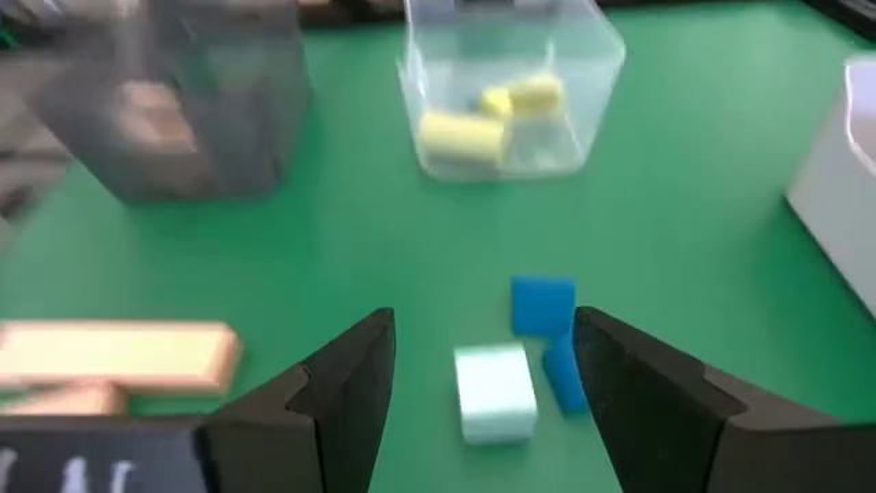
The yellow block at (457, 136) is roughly 2.8 centimetres across.
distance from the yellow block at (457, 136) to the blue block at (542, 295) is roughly 12.8 centimetres
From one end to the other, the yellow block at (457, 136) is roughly 5.9 centimetres.
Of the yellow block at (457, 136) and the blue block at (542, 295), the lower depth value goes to the blue block.
